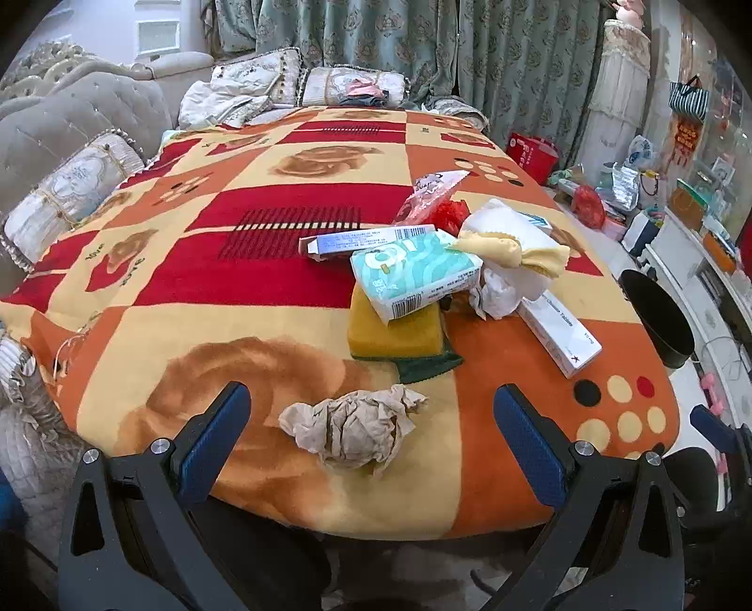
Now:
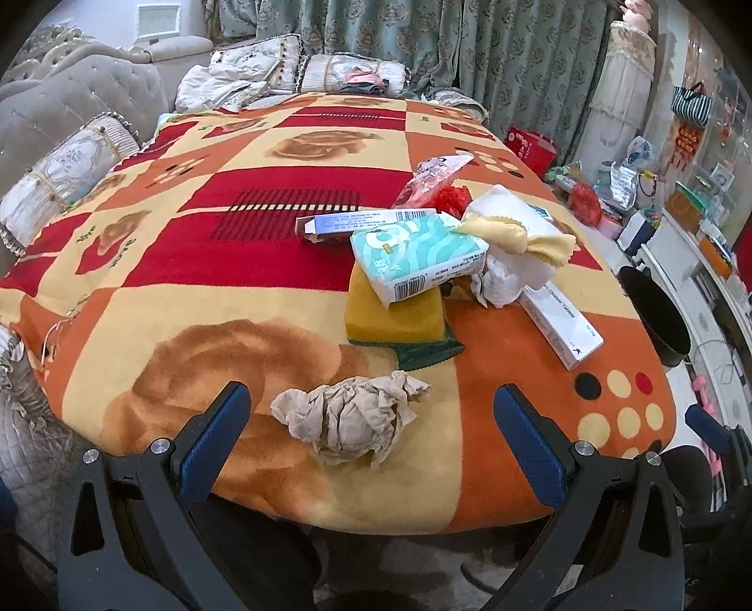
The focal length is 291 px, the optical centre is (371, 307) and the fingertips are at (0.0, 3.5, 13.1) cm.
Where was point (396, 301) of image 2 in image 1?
[395, 318]
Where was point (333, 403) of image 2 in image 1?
[336, 416]
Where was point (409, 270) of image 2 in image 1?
[406, 288]
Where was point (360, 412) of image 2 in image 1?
[361, 424]
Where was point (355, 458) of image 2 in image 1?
[358, 467]
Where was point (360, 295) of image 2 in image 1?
[361, 312]
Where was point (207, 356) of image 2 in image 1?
[218, 372]
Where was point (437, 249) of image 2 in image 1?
[433, 267]
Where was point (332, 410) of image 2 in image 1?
[335, 422]
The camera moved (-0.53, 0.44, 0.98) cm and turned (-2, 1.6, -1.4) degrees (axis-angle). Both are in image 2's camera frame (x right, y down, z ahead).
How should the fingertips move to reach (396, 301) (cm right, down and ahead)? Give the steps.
In image 1: (395, 318)
Lens distortion: small
Without the rotation = (395, 318) rotated by (2, -1.6, 1.4) degrees = (387, 308)
Shift in x = 387 - 396 = -9 px, too small to triangulate
Depth by eye ~ 17.2 cm
Right of the camera = (x - centre x) * depth / focal length = (396 - 371) * 17.2 / 291 = 1.5 cm
Down from the camera = (y - centre y) * depth / focal length = (301 - 307) * 17.2 / 291 = -0.4 cm
Offset = (right, down, depth) - fingertips = (1.5, -0.4, 17.2) - (0.0, 3.5, 13.1) = (1.5, -3.9, 4.1) cm
Between the fingers? no
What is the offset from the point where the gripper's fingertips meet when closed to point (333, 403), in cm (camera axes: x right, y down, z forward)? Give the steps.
In image 1: (336, 416)
Lens distortion: small
Without the rotation = (336, 416) rotated by (2, -1.6, 1.4) degrees = (326, 404)
Shift in x = 326 - 333 = -7 px, too small to triangulate
Depth by eye ~ 14.2 cm
Right of the camera ~ -2.0 cm
Down from the camera ~ 4.9 cm
Offset = (right, down, depth) - fingertips = (-2.0, 4.9, 14.2) - (0.0, 3.5, 13.1) = (-2.0, 1.4, 1.1) cm
Between the fingers? maybe
